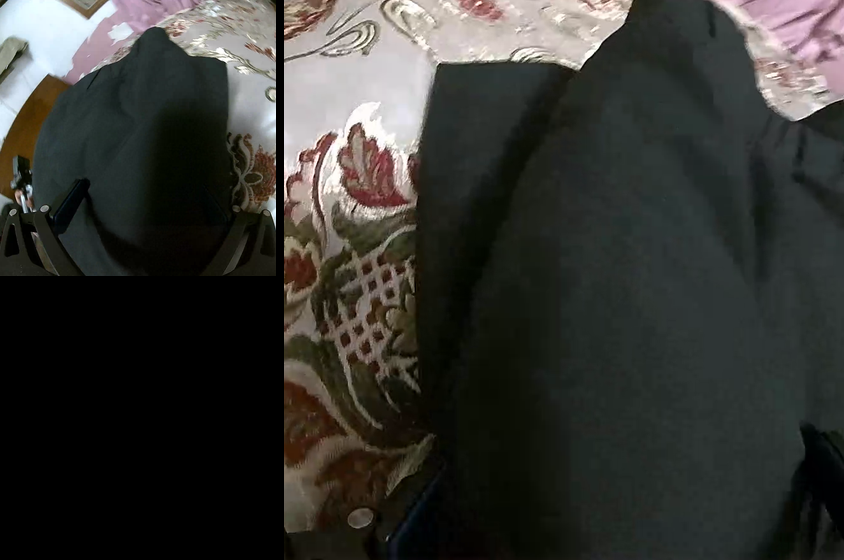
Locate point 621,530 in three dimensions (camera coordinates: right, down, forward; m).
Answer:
(0.009, 0.048, 0.064)

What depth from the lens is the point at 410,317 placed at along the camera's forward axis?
4.24 inches

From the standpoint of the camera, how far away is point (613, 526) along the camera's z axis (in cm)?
6.4

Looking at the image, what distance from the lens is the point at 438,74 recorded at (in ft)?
0.450

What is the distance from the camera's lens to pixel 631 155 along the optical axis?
0.101 metres

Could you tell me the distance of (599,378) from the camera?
2.98 inches

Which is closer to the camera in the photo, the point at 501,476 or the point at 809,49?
the point at 501,476

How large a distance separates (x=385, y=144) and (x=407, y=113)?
15 millimetres

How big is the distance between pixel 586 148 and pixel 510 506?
87 millimetres

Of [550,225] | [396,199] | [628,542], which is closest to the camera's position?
[628,542]

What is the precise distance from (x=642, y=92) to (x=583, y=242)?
0.206 ft

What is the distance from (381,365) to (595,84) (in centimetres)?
10.6

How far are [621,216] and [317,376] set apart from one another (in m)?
0.088

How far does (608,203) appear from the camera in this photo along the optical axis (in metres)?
0.092

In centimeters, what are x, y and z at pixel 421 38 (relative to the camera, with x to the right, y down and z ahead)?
(-6.7, -10.3, 13.8)

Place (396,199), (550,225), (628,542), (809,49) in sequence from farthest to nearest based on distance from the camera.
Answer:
(809,49), (396,199), (550,225), (628,542)

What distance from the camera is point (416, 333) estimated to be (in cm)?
10.7

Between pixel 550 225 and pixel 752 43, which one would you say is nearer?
pixel 550 225

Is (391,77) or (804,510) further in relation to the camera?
(391,77)

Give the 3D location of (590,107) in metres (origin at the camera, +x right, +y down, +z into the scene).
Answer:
(0.006, -0.052, 0.110)

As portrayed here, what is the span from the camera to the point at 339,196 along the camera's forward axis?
0.103 metres

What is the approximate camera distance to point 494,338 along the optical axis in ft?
0.284

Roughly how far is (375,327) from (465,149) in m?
0.064
